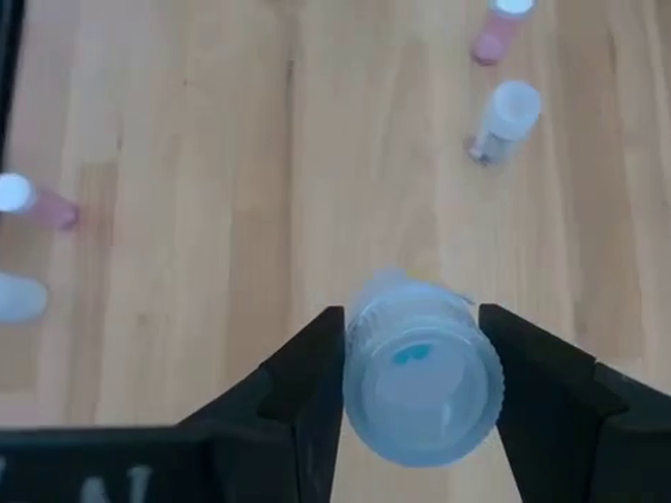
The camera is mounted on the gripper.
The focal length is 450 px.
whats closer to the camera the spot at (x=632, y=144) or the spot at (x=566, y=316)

the spot at (x=566, y=316)

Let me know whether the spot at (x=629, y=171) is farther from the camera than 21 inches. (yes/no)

no

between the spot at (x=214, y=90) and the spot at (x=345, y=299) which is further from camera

the spot at (x=214, y=90)

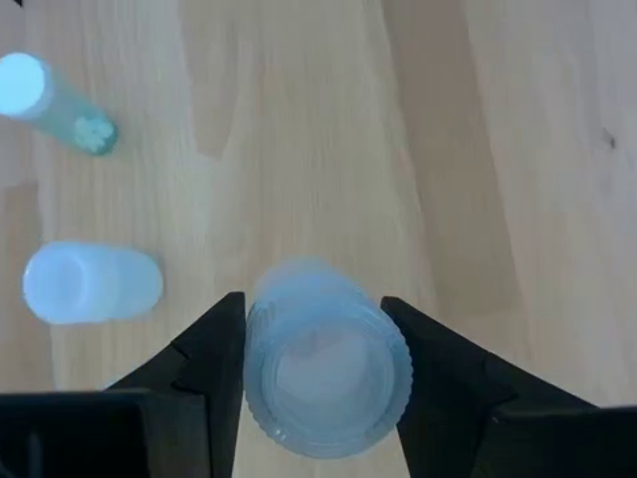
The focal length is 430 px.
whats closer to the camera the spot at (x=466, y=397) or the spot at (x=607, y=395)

the spot at (x=466, y=397)

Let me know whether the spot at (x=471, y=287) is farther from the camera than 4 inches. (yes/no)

yes

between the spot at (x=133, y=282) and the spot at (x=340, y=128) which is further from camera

the spot at (x=340, y=128)

